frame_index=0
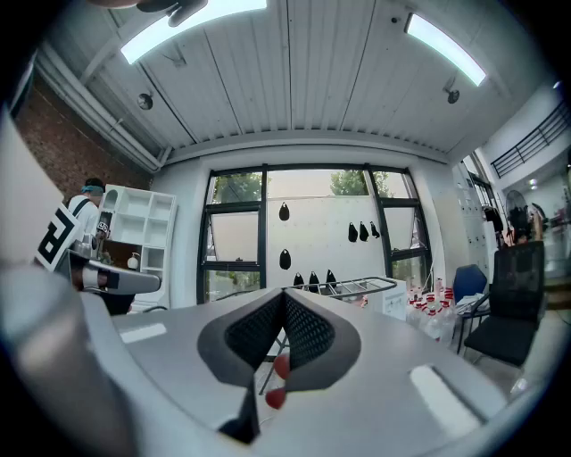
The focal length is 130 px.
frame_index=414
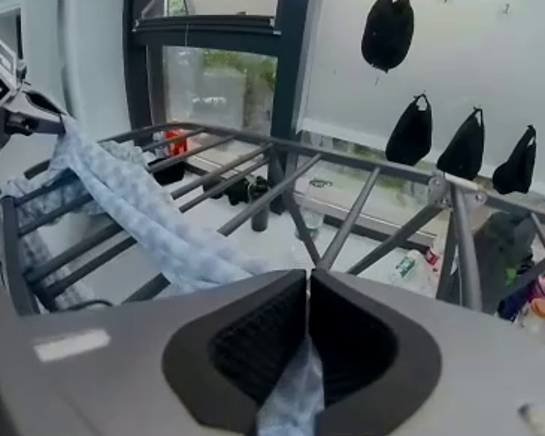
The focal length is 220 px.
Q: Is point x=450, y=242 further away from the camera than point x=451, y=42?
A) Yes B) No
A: B) No
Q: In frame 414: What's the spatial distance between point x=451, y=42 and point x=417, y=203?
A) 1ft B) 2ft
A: B) 2ft
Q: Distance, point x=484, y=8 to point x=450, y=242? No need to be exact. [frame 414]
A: 2ft
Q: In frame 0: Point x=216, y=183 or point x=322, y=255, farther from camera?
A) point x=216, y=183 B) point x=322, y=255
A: A) point x=216, y=183
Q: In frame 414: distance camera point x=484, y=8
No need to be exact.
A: 1ft
